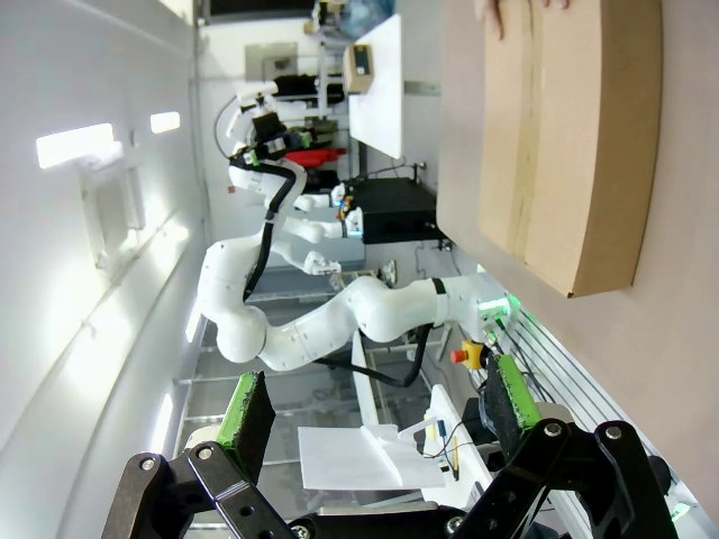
For this image, determine the depth of the surface at (480, 308).
90.1 cm from the camera.

From where the camera stands, is the surface at (385, 56) or the surface at (494, 515) closer?
The surface at (494, 515) is the nearer one.

From this vantage point, how far off is the surface at (388, 61)?
I'd say 175.6 cm.

Estimate, in the real 3D scene, the distance from the surface at (381, 113) to the surface at (494, 515).
roughly 208.9 cm

The surface at (667, 368) is how far from the camera?
Approximately 37.1 cm.

is the surface at (427, 311) closer than 200 cm to the camera
Return a boolean.
true

